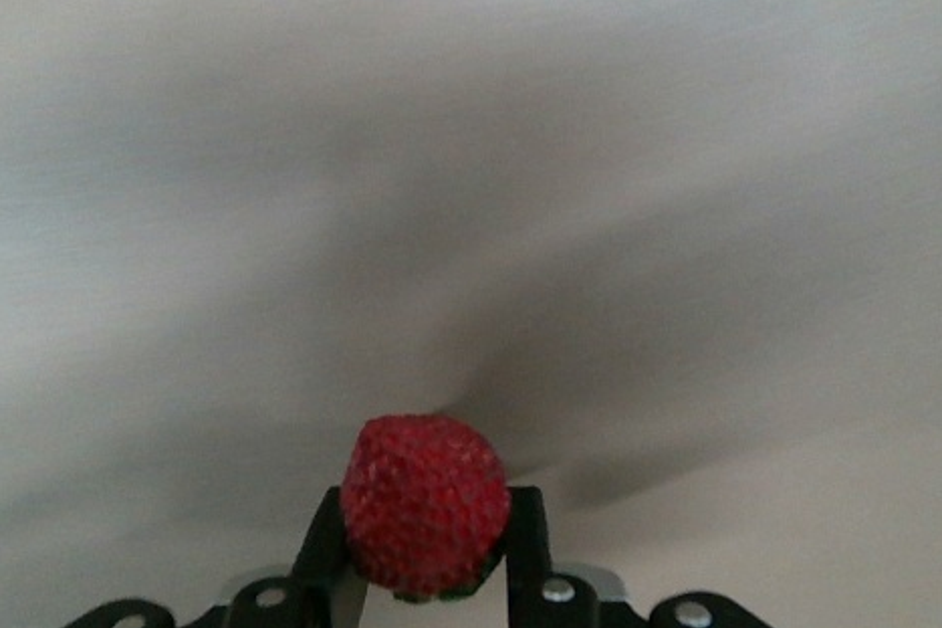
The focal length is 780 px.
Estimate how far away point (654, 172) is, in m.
0.149
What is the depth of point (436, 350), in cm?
16.0
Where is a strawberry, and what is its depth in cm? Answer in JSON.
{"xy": [424, 487], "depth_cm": 13.8}
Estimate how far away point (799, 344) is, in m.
0.157
